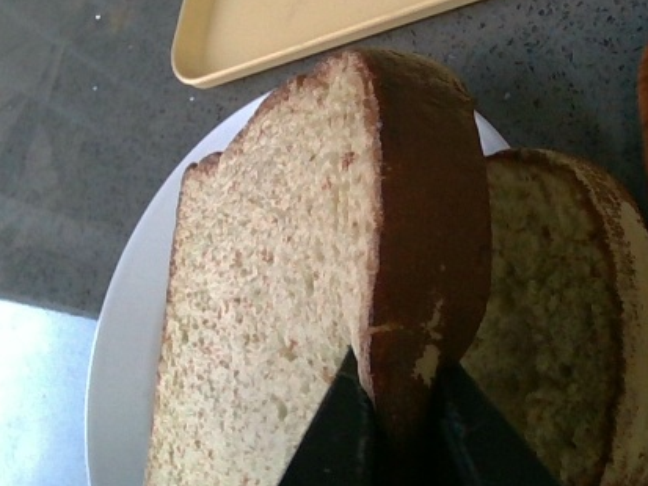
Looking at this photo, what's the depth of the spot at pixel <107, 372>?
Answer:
Approximately 26 cm.
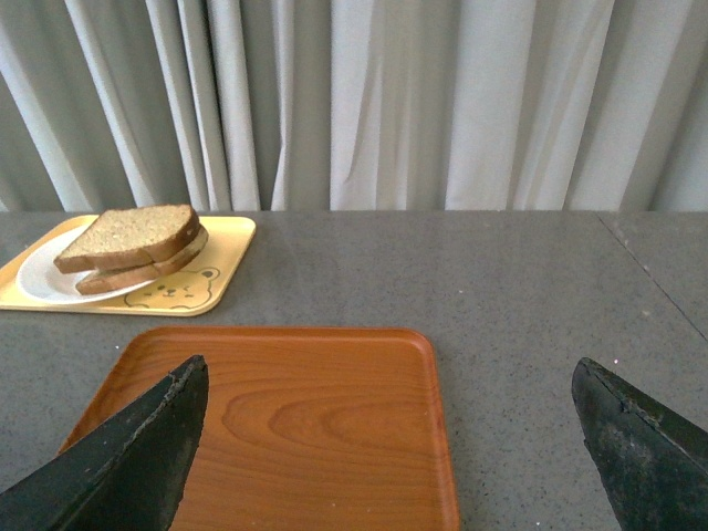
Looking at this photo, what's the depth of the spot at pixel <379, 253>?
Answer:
Approximately 60 cm.
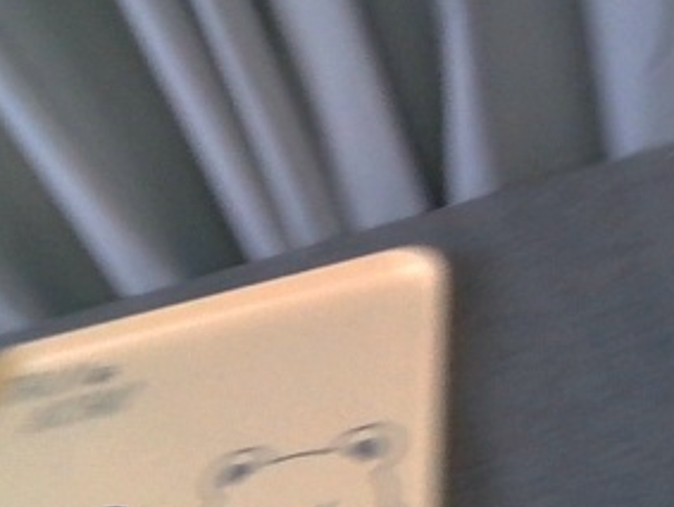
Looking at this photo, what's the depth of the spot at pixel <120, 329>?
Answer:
Approximately 59 cm.
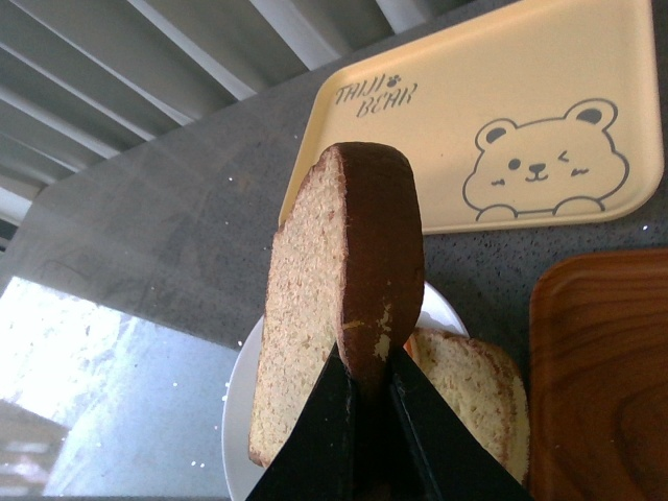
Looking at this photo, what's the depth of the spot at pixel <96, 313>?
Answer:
Approximately 59 cm.
